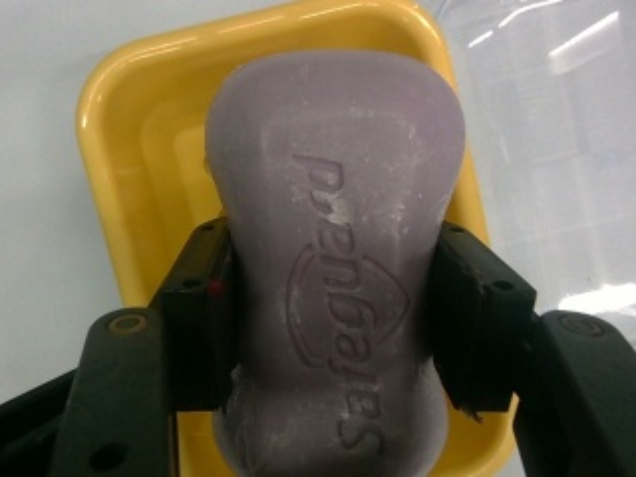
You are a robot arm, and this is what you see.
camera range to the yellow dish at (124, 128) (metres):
0.11
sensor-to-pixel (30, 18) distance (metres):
0.13
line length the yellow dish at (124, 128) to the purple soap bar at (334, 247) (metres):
0.07
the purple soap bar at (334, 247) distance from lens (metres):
0.07
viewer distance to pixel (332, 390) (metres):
0.07
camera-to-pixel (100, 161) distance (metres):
0.10
